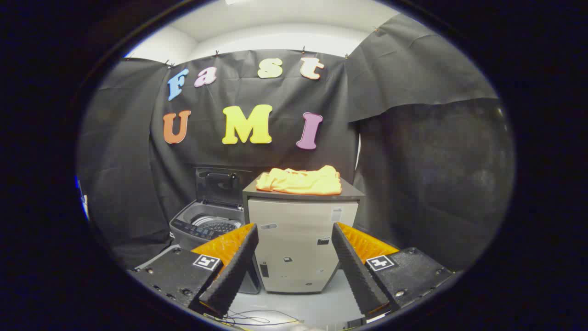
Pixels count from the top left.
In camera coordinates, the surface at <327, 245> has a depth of 43.9 centimeters.
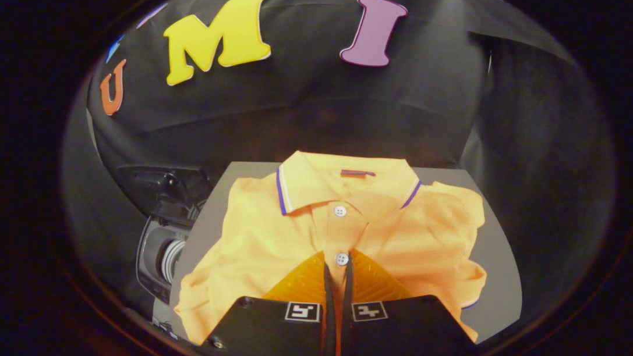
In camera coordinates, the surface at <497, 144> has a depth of 31.9 centimeters.
